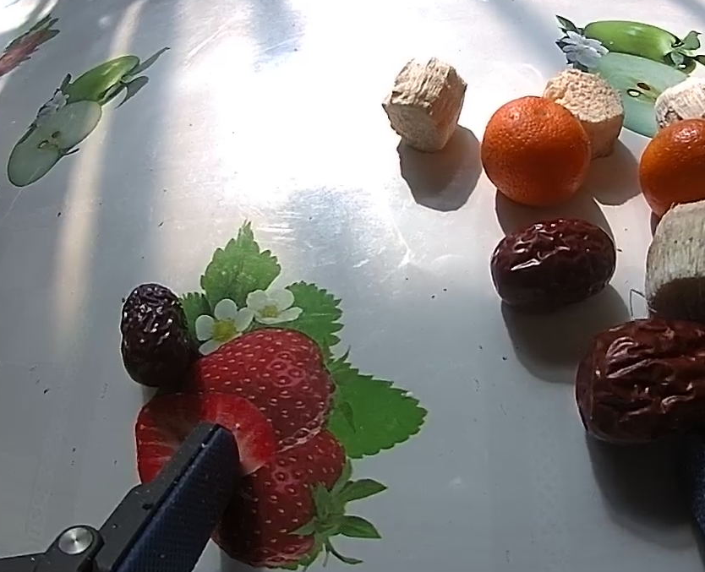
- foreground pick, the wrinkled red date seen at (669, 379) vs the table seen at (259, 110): wrinkled red date
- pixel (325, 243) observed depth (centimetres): 14.8
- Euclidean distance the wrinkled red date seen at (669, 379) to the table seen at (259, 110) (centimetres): 16.6
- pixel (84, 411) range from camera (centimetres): 13.2
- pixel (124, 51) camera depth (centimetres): 25.1
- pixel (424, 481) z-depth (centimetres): 10.7
